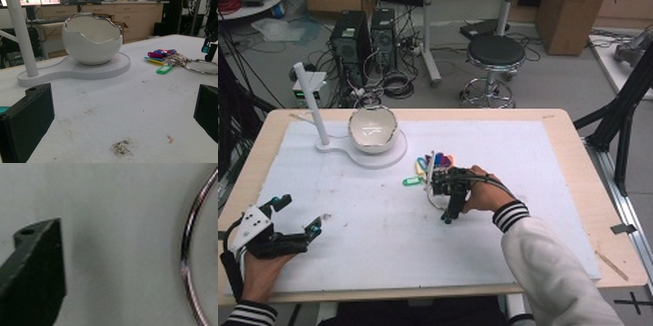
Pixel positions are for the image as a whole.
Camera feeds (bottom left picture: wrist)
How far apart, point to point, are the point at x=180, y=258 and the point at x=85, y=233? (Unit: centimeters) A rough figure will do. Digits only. 3
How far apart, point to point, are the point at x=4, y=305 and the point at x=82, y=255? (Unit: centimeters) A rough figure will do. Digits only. 6
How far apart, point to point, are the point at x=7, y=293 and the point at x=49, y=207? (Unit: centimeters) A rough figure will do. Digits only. 6
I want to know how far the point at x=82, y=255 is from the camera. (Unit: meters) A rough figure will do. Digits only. 0.12
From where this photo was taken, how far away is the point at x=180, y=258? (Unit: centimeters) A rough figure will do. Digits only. 11
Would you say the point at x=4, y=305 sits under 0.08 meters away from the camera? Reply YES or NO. YES.
